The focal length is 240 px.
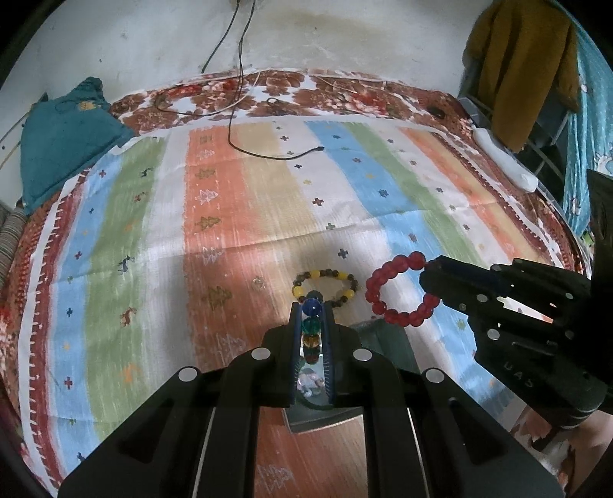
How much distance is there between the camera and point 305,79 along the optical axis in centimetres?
71.4

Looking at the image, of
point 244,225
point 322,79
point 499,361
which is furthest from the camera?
point 322,79

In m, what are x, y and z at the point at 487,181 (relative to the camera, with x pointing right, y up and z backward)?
(0.620, 0.249, -0.626)

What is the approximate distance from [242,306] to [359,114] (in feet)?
2.38

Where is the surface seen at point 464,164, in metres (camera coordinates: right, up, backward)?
(0.537, 0.311, -0.656)

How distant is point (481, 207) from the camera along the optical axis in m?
0.52

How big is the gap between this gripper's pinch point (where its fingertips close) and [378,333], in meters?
0.17

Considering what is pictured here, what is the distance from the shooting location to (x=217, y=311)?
10.53 inches

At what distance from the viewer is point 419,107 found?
0.81 metres

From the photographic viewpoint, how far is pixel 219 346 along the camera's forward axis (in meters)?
0.24

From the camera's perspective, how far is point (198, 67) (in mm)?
605

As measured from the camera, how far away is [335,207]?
40.5 centimetres

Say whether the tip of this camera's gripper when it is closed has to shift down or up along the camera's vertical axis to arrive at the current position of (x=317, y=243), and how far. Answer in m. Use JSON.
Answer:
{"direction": "up", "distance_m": 0.049}

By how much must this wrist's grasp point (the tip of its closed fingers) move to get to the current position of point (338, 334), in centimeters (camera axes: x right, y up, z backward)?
(1.2, 0.0, 3.6)

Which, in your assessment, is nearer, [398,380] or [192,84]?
[398,380]

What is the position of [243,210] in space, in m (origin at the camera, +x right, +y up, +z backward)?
(-0.111, 0.071, -0.373)

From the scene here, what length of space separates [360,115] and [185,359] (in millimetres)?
815

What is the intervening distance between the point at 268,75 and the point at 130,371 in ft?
3.11

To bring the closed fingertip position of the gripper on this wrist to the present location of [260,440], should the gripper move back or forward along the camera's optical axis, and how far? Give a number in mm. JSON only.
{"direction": "forward", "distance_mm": 57}

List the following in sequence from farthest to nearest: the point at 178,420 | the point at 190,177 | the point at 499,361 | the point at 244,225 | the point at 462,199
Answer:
the point at 462,199, the point at 190,177, the point at 244,225, the point at 499,361, the point at 178,420

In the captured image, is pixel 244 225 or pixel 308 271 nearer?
pixel 308 271

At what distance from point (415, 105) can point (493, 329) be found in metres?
1.07

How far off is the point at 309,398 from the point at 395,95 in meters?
1.07

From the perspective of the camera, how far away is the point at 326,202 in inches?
16.10

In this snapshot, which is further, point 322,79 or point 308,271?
point 322,79

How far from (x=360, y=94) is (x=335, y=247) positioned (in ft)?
2.44

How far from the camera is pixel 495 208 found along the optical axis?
533 millimetres
